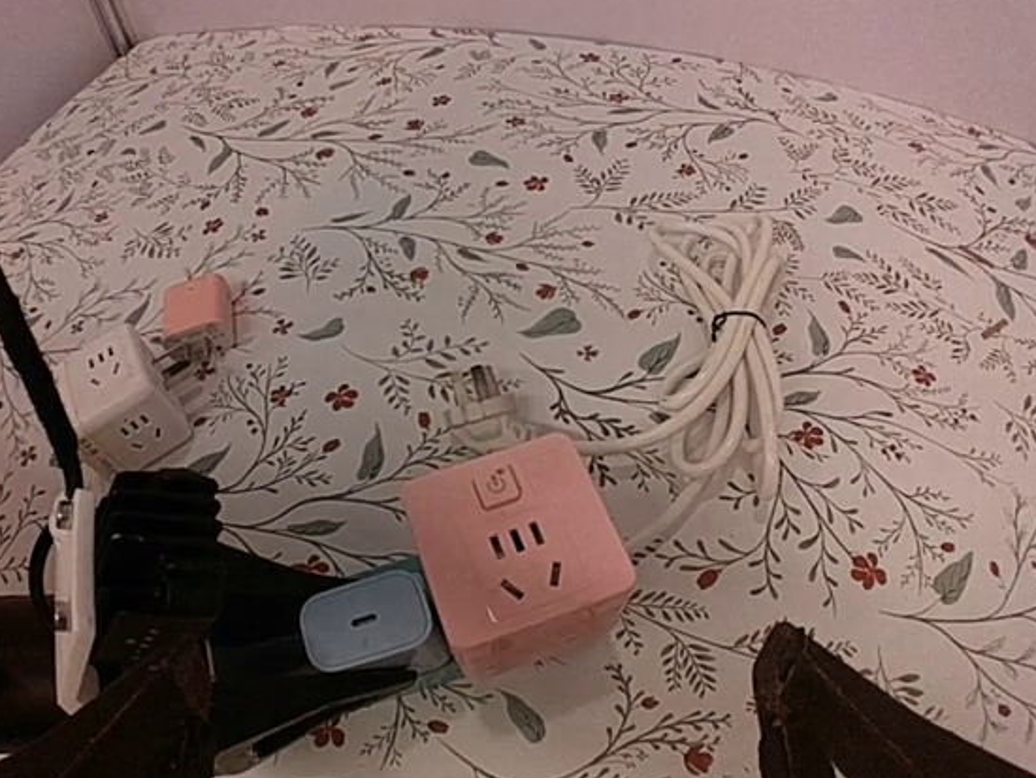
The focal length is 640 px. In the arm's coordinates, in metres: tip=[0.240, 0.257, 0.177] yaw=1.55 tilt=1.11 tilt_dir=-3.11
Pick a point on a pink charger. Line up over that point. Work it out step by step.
Pink charger: pixel (528, 566)
Going straight down, the gripper lands at: (527, 738)
Error right in the picture: about 0.006 m
Error up in the picture: about 0.046 m
Picture right, in the arm's axes = (cos(yaw), sin(yaw)) = (cos(1.55), sin(1.55)) = (0.021, 1.000)
Picture up, in the arm's axes = (-sin(yaw), cos(yaw)) = (-1.000, 0.021)
Move = error right * picture right + error up * picture up = 0.006 * (0.021, 1.000) + 0.046 * (-1.000, 0.021) = (-0.046, 0.007) m
Target = tip + move = (0.240, 0.257) + (-0.046, 0.007) = (0.194, 0.264) m
Distance to move = sqrt((-0.046)^2 + 0.007^2) = 0.047 m
Lined up before moving (within 0.02 m)? 0.047 >= 0.02, so no
